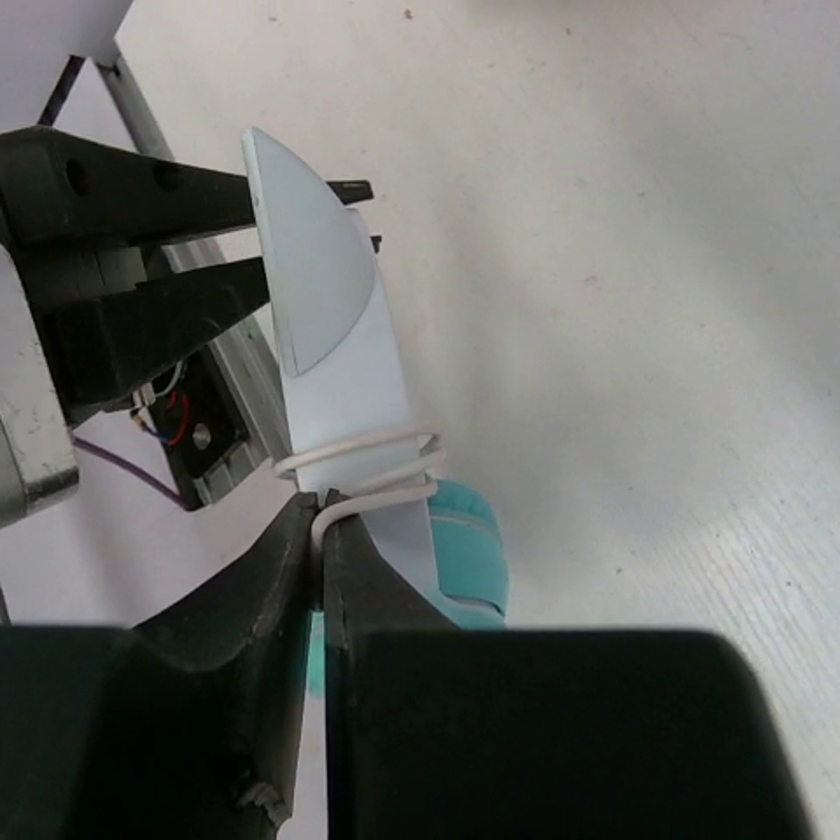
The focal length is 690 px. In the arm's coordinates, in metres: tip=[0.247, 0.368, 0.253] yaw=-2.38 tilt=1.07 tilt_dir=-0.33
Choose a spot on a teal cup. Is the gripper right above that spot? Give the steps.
Teal cup: pixel (464, 552)
Spot straight below the gripper: (321, 506)
Error right in the picture ~ 0.000 m
Error up in the picture ~ -0.018 m
Picture right, in the arm's axes = (cos(yaw), sin(yaw)) = (cos(-2.38), sin(-2.38)) = (-0.724, -0.690)
Picture up, in the arm's axes = (-sin(yaw), cos(yaw)) = (0.690, -0.724)
Move = error right * picture right + error up * picture up = 0.000 * (-0.724, -0.690) + (-0.018) * (0.690, -0.724) = (-0.012, 0.013) m
Goal = tip + move = (0.247, 0.368) + (-0.012, 0.013) = (0.235, 0.381) m
Distance to move = sqrt((-0.012)**2 + 0.013**2) = 0.018 m
Lined up (within 0.02 m)? 0.018 < 0.02, so yes
